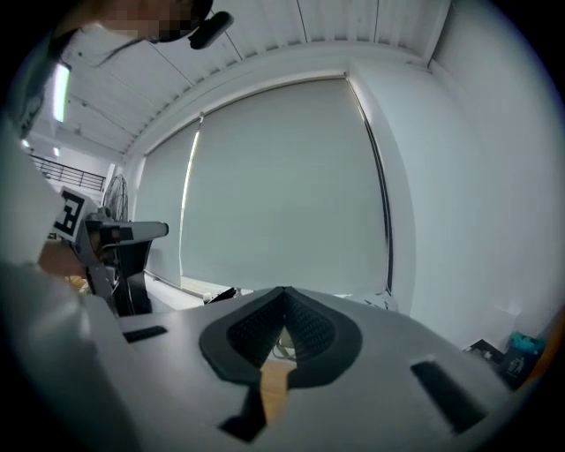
Judging by eye, pixel 335,113 is 881 millimeters from the camera.
The straight-line distance between pixel 370,139 and pixel 339,130 is 248 millimeters.
Seen from the camera, pixel 370,139 lies at a depth of 800 millimeters.
